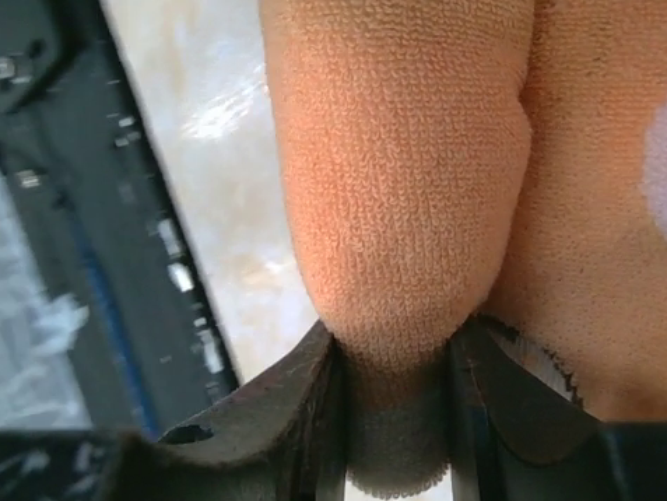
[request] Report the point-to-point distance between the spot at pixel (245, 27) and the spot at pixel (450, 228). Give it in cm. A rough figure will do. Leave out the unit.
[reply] 12
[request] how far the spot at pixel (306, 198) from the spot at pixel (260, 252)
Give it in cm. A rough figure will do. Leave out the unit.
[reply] 11
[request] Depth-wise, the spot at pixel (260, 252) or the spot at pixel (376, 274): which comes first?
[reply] spot at pixel (376, 274)
